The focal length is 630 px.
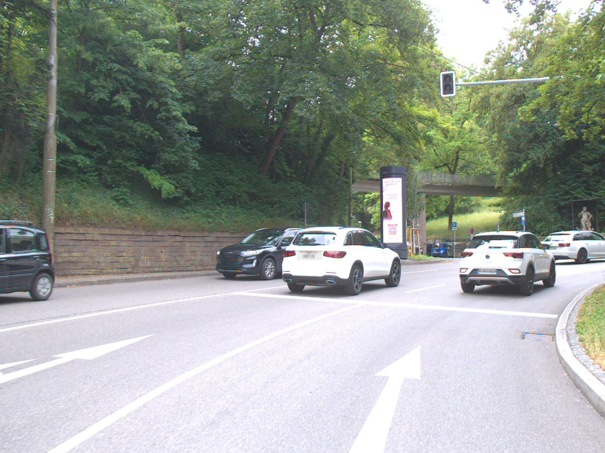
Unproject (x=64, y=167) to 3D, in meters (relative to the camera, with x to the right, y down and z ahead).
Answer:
(-8.26, -1.96, 22.28)

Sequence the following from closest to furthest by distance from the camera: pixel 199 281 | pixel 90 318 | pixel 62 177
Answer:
pixel 90 318
pixel 199 281
pixel 62 177

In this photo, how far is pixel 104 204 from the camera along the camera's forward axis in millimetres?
23018

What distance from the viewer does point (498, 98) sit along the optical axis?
62874 mm

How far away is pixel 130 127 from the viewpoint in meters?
25.0

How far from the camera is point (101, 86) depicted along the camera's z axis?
22.4 meters

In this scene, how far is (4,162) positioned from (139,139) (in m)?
5.78

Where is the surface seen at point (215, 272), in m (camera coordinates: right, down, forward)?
(-3.04, 1.53, 22.13)

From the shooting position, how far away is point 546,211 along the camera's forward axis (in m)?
53.4

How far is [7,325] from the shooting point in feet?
32.0

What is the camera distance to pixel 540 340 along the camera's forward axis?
935 cm

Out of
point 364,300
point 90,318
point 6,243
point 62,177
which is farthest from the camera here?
point 62,177

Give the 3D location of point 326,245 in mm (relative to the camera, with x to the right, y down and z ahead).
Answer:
(573, 433, 14935)

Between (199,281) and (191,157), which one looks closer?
(199,281)

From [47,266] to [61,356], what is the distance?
6.26m

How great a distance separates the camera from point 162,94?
23.7 meters

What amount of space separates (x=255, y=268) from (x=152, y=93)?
814 centimetres

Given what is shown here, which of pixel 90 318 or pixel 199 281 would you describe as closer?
pixel 90 318

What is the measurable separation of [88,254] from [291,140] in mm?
15627

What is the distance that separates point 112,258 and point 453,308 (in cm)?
1361

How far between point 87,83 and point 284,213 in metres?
11.3

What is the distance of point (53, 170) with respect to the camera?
20224mm

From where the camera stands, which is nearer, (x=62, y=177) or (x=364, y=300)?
(x=364, y=300)
